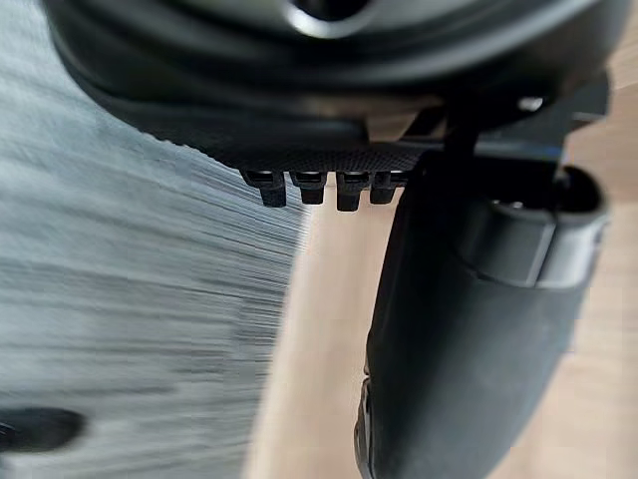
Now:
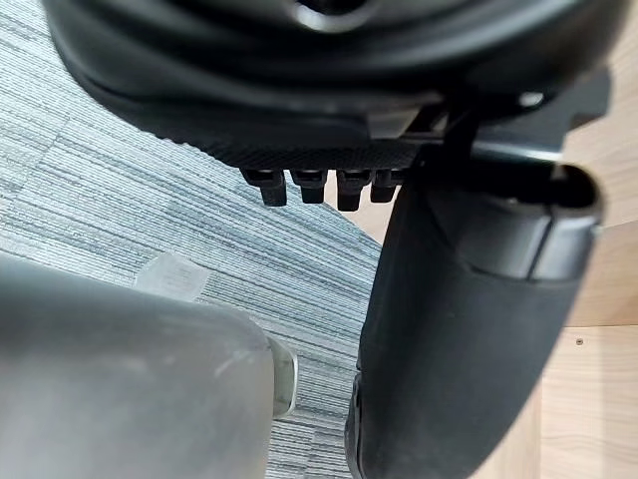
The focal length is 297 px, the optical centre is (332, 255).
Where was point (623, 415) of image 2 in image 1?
hidden
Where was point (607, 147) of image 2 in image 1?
hidden
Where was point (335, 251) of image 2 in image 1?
hidden
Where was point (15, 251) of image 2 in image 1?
out of view
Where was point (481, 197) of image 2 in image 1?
on the gripper
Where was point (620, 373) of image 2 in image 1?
hidden
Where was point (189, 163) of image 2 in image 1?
hidden
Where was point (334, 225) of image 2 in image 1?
hidden
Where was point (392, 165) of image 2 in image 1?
on the gripper
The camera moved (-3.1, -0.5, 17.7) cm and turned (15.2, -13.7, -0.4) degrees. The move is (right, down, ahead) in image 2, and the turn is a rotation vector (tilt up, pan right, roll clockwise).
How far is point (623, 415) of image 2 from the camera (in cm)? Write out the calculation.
In image 1: hidden, so can't triangulate
Depth by eye ≈ 49.3 cm
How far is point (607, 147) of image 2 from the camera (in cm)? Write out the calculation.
In image 1: hidden, so can't triangulate
Depth by eye ≈ 26.1 cm
